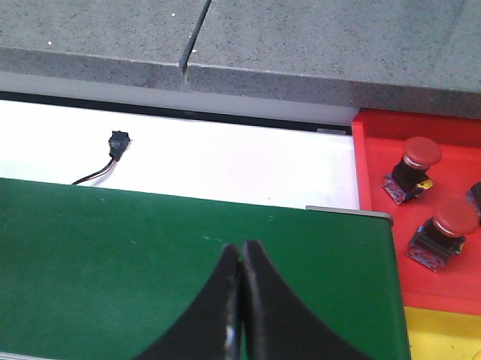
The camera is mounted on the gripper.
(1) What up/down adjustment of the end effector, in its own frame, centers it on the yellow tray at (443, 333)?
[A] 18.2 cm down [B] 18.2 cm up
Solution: A
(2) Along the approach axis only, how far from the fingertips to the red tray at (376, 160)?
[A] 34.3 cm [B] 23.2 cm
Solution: A
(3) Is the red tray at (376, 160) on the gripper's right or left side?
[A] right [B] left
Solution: A
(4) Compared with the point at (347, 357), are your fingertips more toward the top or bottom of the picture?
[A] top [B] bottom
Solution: A
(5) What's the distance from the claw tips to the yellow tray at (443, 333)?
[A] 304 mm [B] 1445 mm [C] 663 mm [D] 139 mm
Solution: A
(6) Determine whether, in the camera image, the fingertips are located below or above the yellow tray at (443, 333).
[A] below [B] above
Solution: B
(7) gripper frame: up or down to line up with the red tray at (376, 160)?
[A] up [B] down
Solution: B
